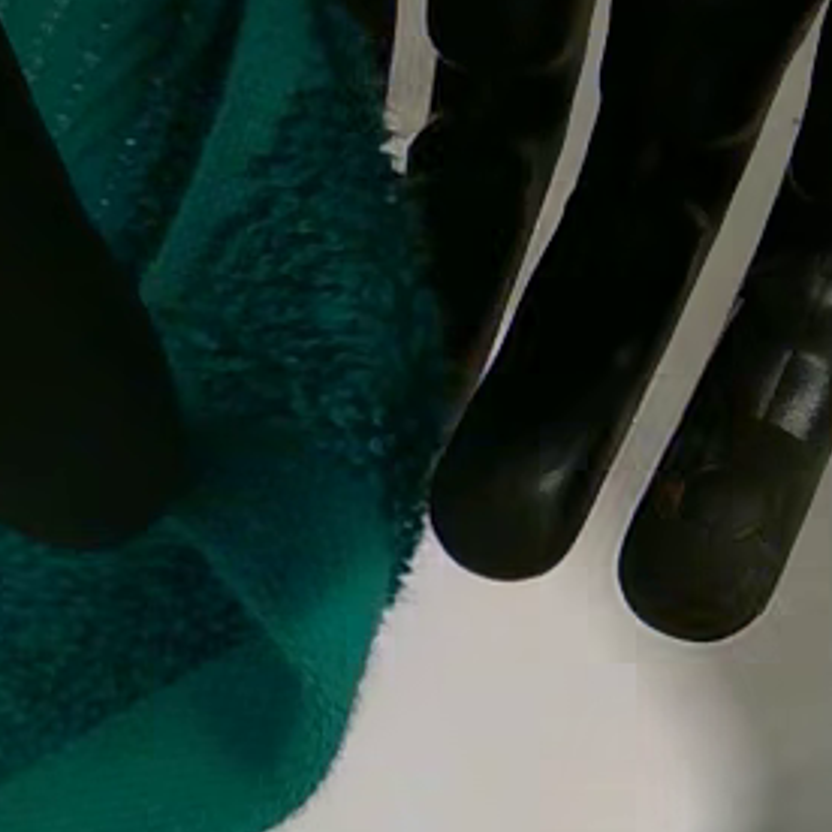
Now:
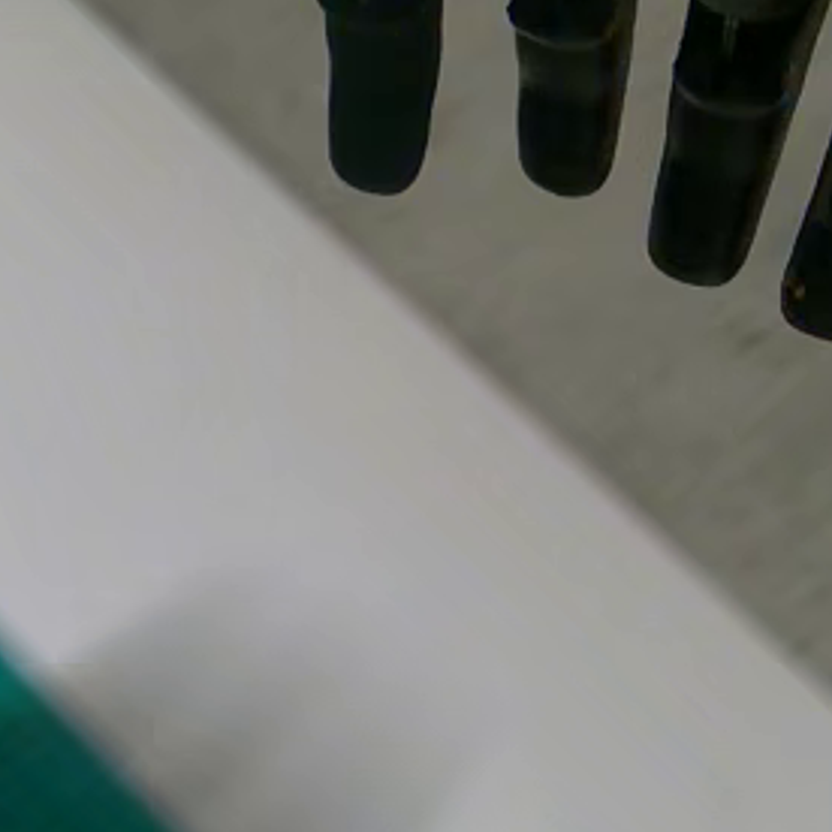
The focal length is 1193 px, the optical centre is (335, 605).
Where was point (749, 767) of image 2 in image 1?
[580, 728]
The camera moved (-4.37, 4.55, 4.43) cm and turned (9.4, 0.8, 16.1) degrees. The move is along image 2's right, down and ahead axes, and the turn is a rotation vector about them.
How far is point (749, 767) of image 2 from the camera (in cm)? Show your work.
Same point in image 1: (580, 728)
Lens distortion: small
Without the rotation = (580, 728) rotated by (-9.4, -0.8, -16.1) degrees = (622, 854)
Disparity in x = 622 - 749 = -127 px
Pixels from centre = 622 - 335 = 287 px
Depth = (focal length · move right - pixels from centre · move ahead) / disparity = (1193 · (-4.37) - 287 · 4.43) / (-127) = (-5213.41 - 1271.41) / (-127) = -6484.82 / (-127) = 51.1 cm
